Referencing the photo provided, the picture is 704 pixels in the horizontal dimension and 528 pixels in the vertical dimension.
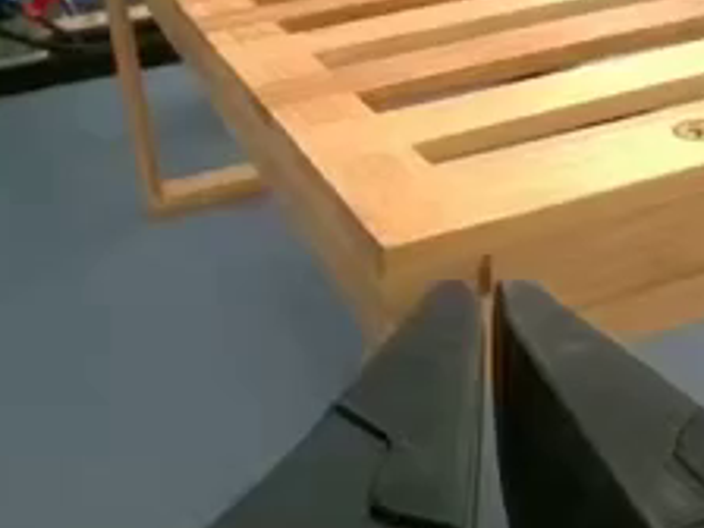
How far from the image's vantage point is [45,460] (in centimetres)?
38.7

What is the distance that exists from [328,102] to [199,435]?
251 mm

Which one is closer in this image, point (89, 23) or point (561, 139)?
point (561, 139)

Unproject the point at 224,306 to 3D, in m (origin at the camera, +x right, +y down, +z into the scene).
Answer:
(-0.057, 0.018, 0.469)

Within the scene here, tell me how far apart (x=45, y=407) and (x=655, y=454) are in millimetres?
378

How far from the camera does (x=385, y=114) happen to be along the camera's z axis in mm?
155

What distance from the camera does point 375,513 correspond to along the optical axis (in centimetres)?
6.2

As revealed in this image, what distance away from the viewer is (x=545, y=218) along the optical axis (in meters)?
0.126

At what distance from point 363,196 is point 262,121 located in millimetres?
41

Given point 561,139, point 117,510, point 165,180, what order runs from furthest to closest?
point 165,180 > point 117,510 > point 561,139

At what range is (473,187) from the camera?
13.1 centimetres

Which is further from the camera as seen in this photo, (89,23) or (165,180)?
(89,23)

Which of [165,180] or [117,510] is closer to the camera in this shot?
[117,510]

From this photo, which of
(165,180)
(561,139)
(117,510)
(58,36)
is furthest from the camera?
(58,36)

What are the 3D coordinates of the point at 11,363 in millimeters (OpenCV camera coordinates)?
(-144, 41, 447)

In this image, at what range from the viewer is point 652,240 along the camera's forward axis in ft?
0.436

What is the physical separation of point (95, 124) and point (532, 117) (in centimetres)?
59.3

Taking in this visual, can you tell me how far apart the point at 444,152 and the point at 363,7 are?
0.078 metres

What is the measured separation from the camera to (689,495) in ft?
0.208

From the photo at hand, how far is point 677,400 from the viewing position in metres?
0.076

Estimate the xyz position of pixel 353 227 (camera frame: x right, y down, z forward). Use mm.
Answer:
(0, -5, 131)

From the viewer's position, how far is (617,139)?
13.8cm

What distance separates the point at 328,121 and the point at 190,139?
51.3cm
